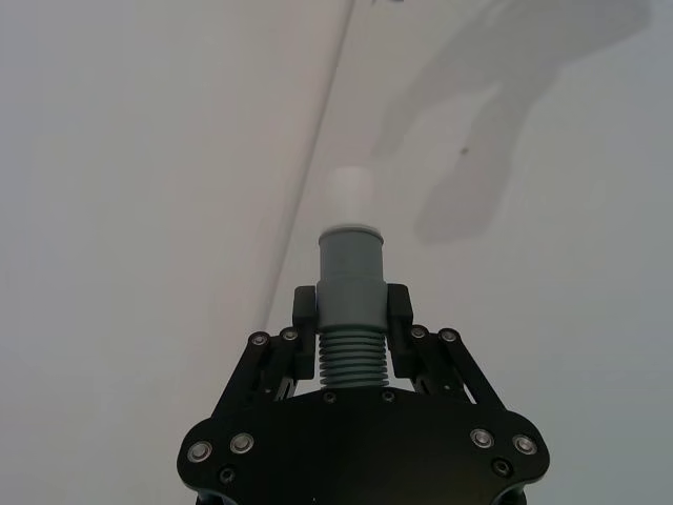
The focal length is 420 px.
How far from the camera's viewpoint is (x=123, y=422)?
0.281m

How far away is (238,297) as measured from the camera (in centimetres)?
36.4

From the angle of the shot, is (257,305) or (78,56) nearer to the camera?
(78,56)

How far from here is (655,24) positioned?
0.249 m

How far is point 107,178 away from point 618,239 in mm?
312

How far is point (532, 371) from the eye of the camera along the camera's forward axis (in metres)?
0.207

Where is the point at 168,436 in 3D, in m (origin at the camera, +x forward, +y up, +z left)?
(0.306, -0.135, 0.124)

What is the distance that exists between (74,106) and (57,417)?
194 millimetres

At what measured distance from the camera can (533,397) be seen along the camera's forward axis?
0.660 ft

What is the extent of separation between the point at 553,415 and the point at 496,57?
0.807 feet

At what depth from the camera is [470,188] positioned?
27.1 cm

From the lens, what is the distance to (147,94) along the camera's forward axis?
1.001 ft

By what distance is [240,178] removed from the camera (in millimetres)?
374

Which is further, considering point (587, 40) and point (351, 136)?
point (351, 136)

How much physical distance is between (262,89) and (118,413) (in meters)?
0.305

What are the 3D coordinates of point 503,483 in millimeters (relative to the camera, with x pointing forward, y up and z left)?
(89, -50, -36)

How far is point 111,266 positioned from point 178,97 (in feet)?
0.472

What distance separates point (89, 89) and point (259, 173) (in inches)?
6.11

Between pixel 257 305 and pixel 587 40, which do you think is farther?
pixel 257 305

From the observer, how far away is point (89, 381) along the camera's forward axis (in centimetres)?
26.5

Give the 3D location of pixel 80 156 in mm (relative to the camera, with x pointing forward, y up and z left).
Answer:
(264, 63, 164)
